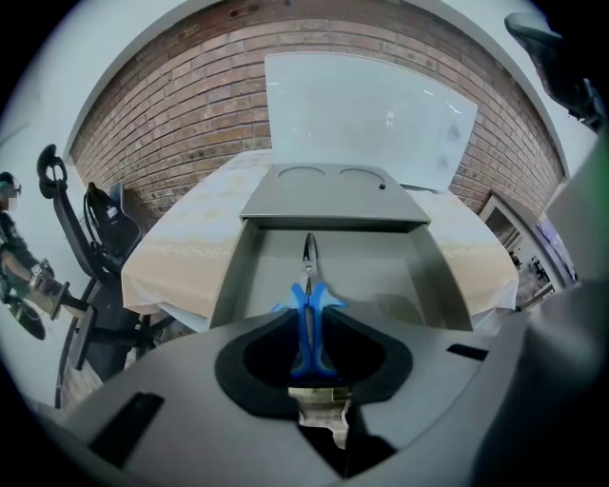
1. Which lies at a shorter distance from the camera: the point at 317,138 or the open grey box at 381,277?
The open grey box at 381,277.
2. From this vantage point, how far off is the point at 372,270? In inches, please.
6.2 inches.
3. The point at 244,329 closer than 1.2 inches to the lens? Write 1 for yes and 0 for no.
0
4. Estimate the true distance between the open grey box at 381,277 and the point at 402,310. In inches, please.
1.7 inches.
